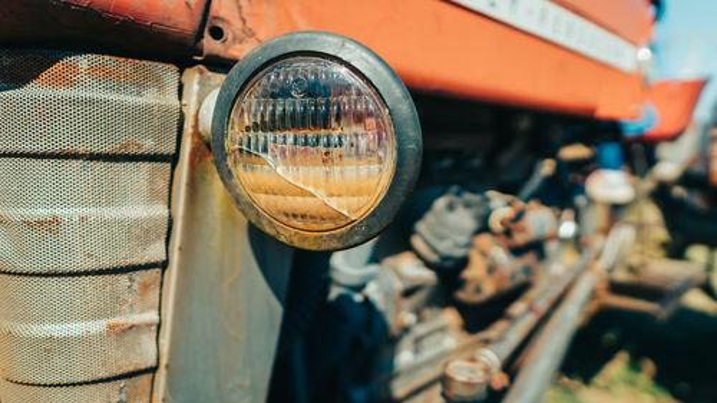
Tell me which of point (231,336) and the headlight housing @ (316,141) sits nearer to the lens.
[A] point (231,336)
[B] the headlight housing @ (316,141)
-> [B]
Depth to point (410,3), please.
[A] 674.1 centimetres
[B] 318.6 centimetres
[C] 150.5 centimetres
[D] 71.1 centimetres
-> [D]
Are the camera and point (182,217) separated by more than 30 centimetres?
[A] No
[B] Yes
-> [B]
Tell me the distance between point (182,217) and the headlight housing @ (316,141).
[A] 41.4 centimetres
[B] 13.3 centimetres
[C] 19.4 centimetres
[D] 28.3 centimetres
-> [B]
